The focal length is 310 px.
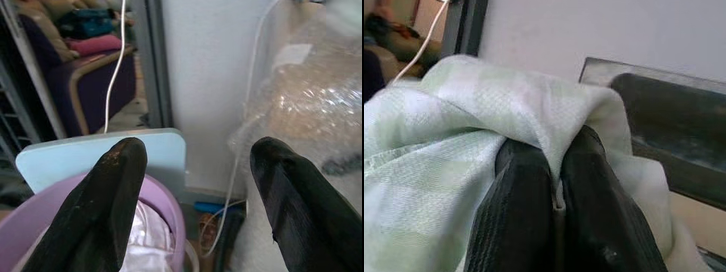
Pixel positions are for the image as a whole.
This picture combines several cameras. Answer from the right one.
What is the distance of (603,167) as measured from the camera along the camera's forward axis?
0.07 metres

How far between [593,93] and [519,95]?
23 millimetres

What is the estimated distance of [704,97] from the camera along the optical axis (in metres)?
0.44

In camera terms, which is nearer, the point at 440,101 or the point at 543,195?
the point at 543,195

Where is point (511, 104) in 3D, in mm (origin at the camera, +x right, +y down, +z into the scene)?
(-9, -9, 84)

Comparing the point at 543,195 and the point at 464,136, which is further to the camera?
the point at 464,136

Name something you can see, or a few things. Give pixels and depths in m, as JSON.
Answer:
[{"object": "soft woven cloth", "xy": [436, 163], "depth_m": 0.092}]

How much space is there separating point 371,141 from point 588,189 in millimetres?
81

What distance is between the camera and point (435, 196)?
3.43 inches

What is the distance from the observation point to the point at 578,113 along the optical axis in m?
0.08

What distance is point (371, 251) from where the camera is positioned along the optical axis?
0.284 feet

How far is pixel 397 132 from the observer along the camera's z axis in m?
0.10

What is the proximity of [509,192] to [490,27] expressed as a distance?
28.39 inches

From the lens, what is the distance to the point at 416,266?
81 mm

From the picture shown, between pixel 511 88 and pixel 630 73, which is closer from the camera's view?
pixel 511 88

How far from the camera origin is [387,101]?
0.347 feet

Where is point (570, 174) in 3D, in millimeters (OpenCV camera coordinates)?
(6, 9, 70)
